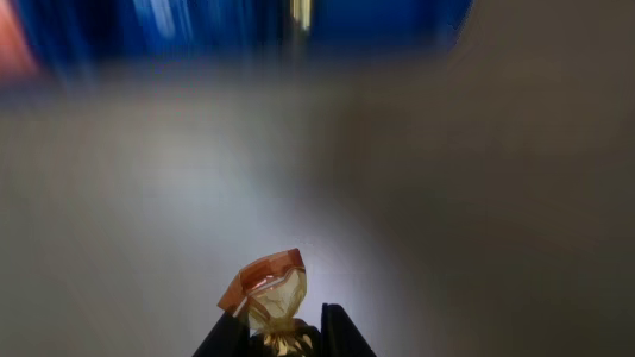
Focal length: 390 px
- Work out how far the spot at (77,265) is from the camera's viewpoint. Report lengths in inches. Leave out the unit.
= 9.9
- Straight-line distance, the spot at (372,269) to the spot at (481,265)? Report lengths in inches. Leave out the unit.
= 2.7
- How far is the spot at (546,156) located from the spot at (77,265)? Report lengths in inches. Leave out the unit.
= 12.4
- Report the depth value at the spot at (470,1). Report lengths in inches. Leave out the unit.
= 9.8
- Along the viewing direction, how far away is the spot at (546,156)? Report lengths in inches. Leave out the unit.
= 10.0
